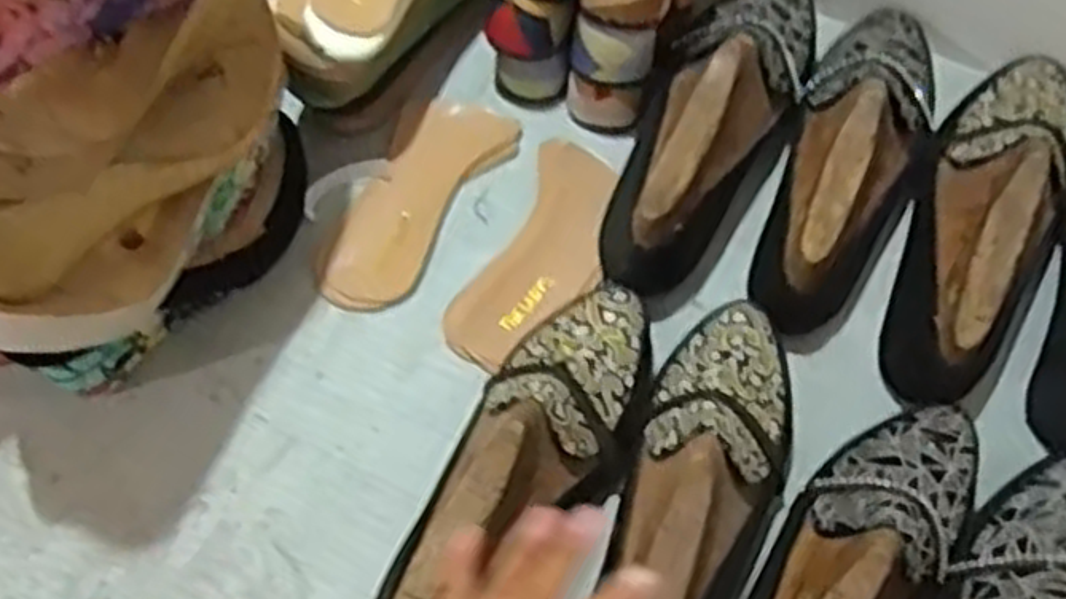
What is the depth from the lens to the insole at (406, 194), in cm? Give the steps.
Edges: (482, 107), (337, 306)
Real size across the view ~ 15.7 cm
Size in pixels = sqrt((482 - 337)**2 + (306 - 107)**2) = 246 px
Focal length ~ 1090 px
Depth = focal length * real size / size in pixels = 1090 * 15.7 / 246 = 69.6 cm
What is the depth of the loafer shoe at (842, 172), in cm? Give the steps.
Edges: (904, 10), (784, 336)
Real size across the view ~ 21.0 cm
Size in pixels = sqrt((904 - 784)**2 + (336 - 10)**2) = 347 px
Depth = focal length * real size / size in pixels = 1090 * 21.0 / 347 = 66.0 cm
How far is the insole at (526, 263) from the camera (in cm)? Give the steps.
Edges: (600, 159), (480, 369)
Real size across the view ~ 14.9 cm
Size in pixels = sqrt((600 - 480)**2 + (369 - 159)**2) = 242 px
Depth = focal length * real size / size in pixels = 1090 * 14.9 / 242 = 67.1 cm
